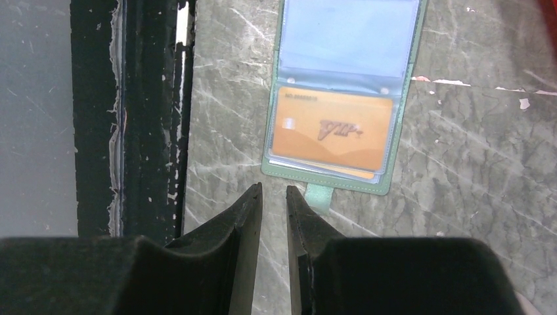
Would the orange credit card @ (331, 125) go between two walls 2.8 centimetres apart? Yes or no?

No

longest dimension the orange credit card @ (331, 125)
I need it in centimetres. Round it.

Roughly 9 centimetres

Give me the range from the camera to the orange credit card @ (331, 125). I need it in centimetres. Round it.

Roughly 22 centimetres

